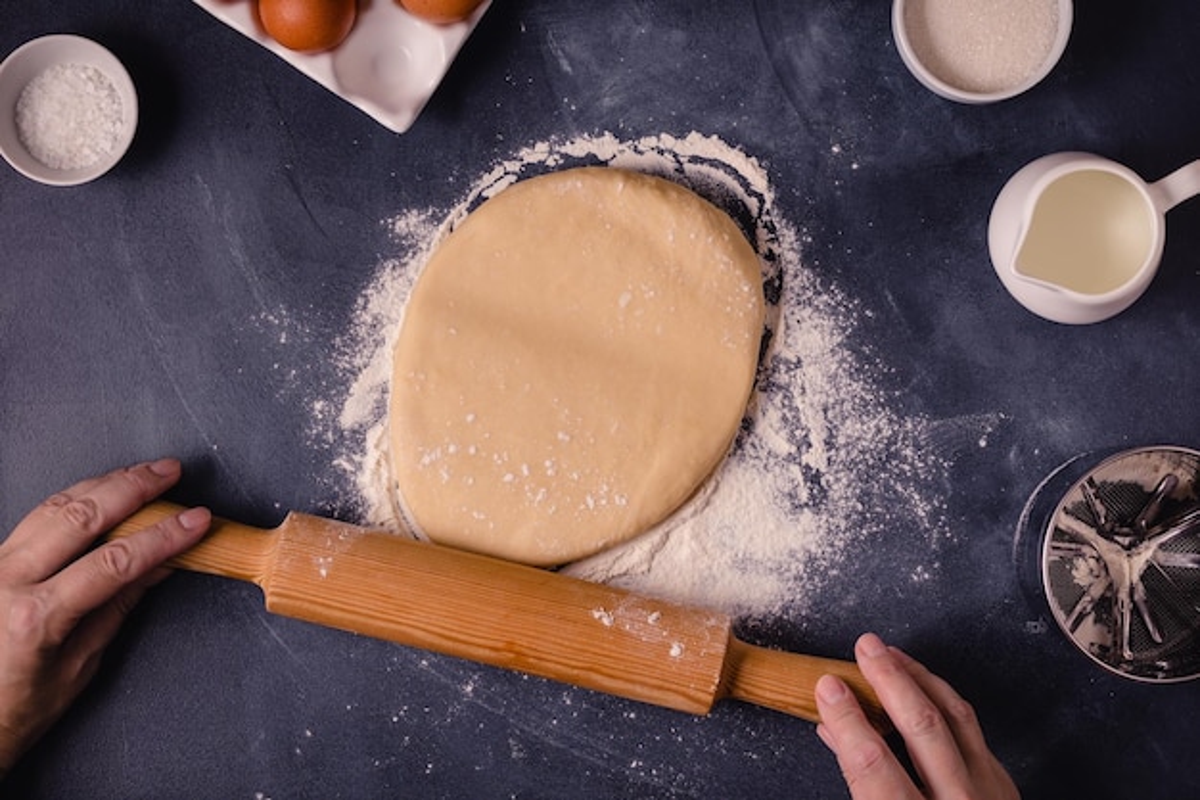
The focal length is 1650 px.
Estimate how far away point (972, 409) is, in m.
0.951
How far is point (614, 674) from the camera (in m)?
0.883
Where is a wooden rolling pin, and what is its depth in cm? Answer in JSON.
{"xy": [508, 612], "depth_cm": 88.1}
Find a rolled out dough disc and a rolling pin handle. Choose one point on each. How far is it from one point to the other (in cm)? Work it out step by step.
Rolled out dough disc: pixel (574, 363), depth ≈ 92.4 cm
Rolling pin handle: pixel (792, 682), depth ≈ 88.8 cm
Gap across the image ≈ 20.8 cm
Depth gap = 92.4 - 88.8 = 3.6 cm
Straight-line distance = sqrt(gap across the image^2 + depth gap^2) = sqrt(20.8^2 + 3.6^2) = 21.1 cm
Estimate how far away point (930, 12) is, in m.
0.923
